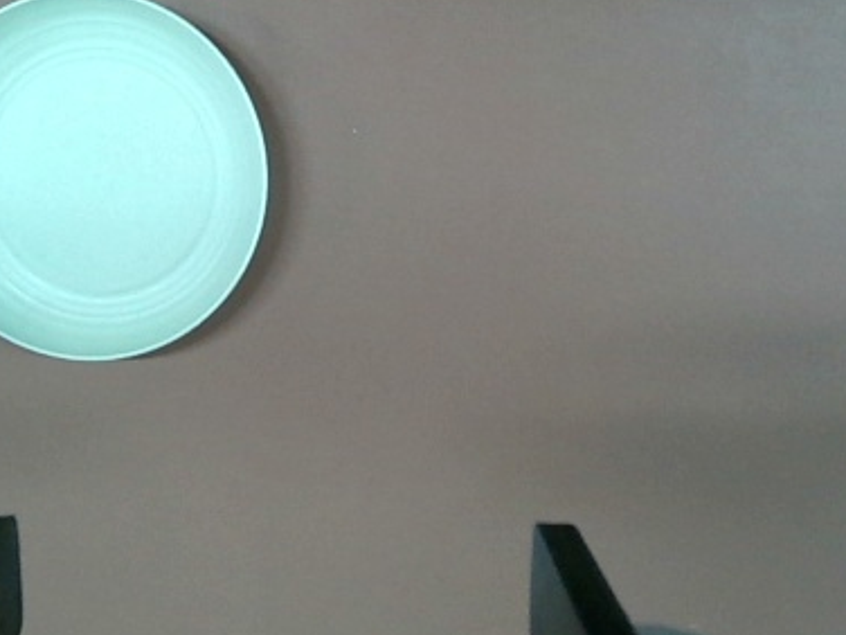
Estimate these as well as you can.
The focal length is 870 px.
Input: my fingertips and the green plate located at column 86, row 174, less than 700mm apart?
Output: yes
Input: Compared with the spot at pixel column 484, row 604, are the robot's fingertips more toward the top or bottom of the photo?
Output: top
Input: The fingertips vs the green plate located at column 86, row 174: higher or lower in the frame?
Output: lower
